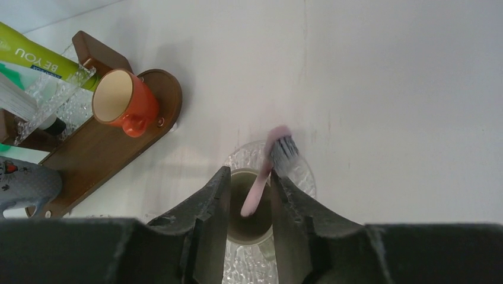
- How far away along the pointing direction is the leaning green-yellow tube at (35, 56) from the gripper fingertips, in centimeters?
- 19.4 cm.
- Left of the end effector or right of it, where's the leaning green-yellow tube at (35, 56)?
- Left.
